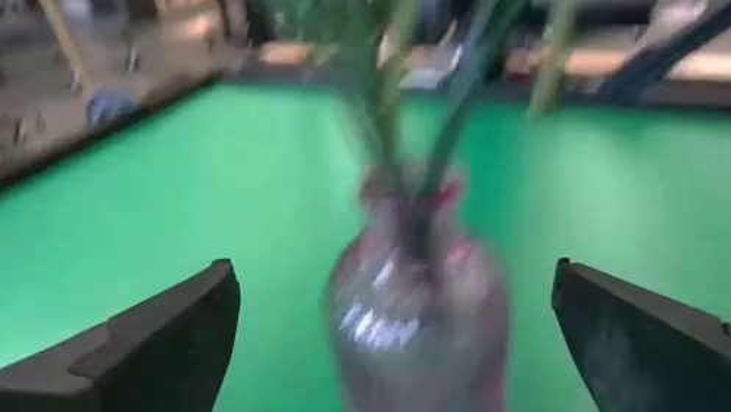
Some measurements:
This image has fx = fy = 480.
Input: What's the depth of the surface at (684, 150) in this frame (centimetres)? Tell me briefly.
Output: The distance between the lens and the surface at (684, 150) is 38.7 cm.
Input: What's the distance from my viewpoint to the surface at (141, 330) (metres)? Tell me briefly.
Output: In camera coordinates, the surface at (141, 330) has a depth of 0.070 m.
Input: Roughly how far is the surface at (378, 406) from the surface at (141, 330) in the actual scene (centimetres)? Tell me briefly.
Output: The estimated distance from the surface at (141, 330) to the surface at (378, 406) is 9.0 cm.
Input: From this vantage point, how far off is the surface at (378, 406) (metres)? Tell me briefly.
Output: The surface at (378, 406) is at a depth of 0.141 m.
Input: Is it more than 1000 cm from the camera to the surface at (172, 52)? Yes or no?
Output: no
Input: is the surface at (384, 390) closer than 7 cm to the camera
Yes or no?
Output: no
